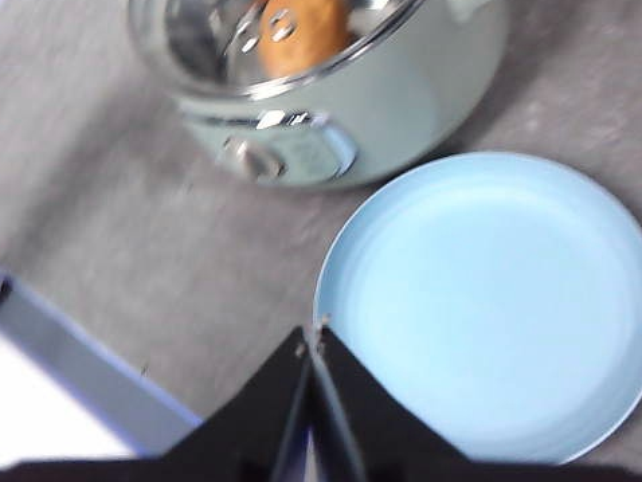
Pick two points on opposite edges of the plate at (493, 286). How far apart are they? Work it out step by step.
Actual size ≈ 19.6 cm
Edges: (390, 183), (625, 418)
Size in the image = √((625 − 390)² + (418 − 183)²) = 332 px
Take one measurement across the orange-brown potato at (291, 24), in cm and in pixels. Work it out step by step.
Actual size ≈ 6.3 cm
Edges: (261, 37), (344, 4)
Size in the image = √((344 − 261)² + (37 − 4)²) = 89 px
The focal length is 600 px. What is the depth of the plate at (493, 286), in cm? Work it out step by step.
Distance from the camera = focal length × actual size / size in the image = 600 × 19.6 / 332 = 35.4 cm
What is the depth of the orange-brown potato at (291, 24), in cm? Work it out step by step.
Distance from the camera = focal length × actual size / size in the image = 600 × 6.3 / 89 = 42.5 cm
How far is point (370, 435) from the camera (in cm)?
8.5
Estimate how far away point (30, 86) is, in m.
0.694
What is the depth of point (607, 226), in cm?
35.9
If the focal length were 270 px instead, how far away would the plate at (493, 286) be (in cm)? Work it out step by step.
Distance from the camera = focal length × actual size / size in the image = 270 × 19.6 / 332 = 15.9 cm
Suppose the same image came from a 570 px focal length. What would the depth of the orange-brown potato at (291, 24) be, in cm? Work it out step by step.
Distance from the camera = focal length × actual size / size in the image = 570 × 6.3 / 89 = 40.3 cm
